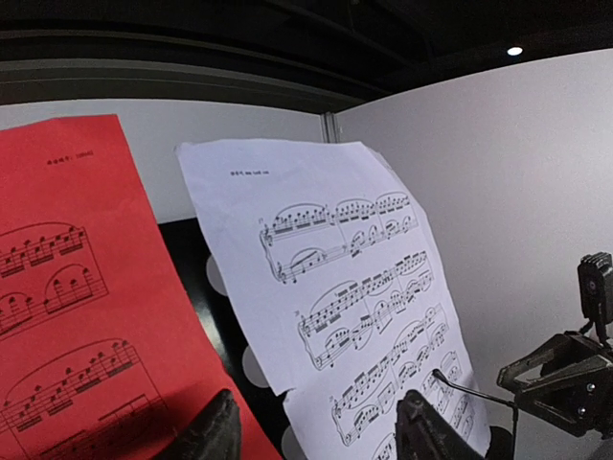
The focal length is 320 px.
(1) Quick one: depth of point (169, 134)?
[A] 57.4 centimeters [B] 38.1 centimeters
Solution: [A]
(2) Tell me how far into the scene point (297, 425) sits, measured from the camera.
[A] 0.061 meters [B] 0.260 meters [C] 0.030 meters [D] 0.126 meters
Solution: [D]
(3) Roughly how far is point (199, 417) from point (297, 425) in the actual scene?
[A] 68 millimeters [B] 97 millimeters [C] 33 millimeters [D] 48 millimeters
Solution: [A]
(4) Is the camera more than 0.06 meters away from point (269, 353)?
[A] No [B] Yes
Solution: [B]
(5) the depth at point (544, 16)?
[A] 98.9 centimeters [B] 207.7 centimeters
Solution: [B]
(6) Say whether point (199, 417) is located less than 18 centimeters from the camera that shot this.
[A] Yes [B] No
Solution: [A]
